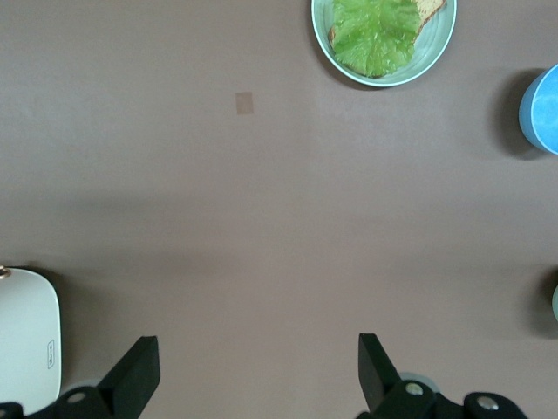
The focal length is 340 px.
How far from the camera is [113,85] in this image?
1.520 feet

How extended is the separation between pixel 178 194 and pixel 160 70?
0.567ft

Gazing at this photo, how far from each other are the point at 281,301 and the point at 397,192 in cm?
24.8

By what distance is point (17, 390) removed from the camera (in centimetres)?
42.3

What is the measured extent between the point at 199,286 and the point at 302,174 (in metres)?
0.235

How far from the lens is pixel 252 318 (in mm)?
538

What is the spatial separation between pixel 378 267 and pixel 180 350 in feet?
1.130

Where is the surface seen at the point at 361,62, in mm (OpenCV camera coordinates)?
(105, -199, 445)

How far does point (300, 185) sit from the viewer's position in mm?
506

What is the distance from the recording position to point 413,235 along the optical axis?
1.748 ft

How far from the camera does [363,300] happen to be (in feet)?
1.792

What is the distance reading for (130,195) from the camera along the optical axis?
1.609 feet

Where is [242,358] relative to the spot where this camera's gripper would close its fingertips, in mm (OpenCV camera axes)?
(-53, 174, 385)

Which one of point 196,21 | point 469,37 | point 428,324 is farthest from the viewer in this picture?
point 428,324

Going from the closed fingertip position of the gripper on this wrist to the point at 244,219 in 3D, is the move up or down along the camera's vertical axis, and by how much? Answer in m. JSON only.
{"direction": "up", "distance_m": 0.053}

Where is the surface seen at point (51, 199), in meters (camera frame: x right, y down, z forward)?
(-0.332, -0.020, 0.484)

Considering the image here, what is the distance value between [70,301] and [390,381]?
0.544 m

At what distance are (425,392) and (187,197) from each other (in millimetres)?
442

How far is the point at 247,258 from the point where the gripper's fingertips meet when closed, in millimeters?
358

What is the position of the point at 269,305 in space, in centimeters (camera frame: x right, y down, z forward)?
(-1.9, 14.5, 53.6)

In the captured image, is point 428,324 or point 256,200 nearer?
point 256,200

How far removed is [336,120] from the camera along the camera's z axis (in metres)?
0.493

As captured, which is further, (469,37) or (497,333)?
(497,333)

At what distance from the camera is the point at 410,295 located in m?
0.551

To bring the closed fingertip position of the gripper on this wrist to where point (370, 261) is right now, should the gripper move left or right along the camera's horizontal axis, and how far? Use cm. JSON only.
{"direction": "right", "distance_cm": 15.0}

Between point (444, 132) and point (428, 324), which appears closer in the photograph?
point (444, 132)

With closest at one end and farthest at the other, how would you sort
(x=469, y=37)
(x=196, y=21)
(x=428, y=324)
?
(x=196, y=21) → (x=469, y=37) → (x=428, y=324)
